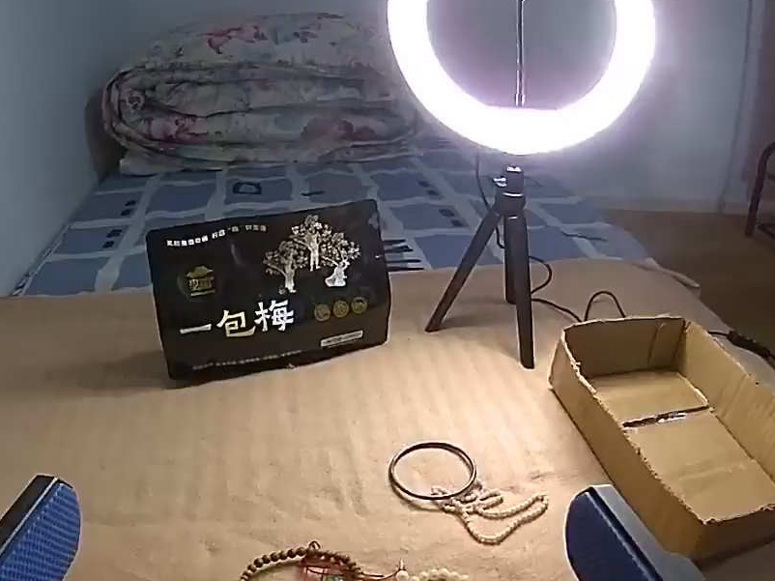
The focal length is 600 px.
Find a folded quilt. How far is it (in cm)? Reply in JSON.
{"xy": [258, 95], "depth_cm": 123.0}
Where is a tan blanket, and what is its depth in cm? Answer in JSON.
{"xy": [219, 443], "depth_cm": 50.7}
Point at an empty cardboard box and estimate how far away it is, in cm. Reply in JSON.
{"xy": [683, 433], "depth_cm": 47.6}
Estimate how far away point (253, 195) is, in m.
1.125
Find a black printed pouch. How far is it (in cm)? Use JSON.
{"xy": [268, 288], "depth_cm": 58.2}
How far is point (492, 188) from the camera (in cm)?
116.0
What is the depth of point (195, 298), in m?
0.560
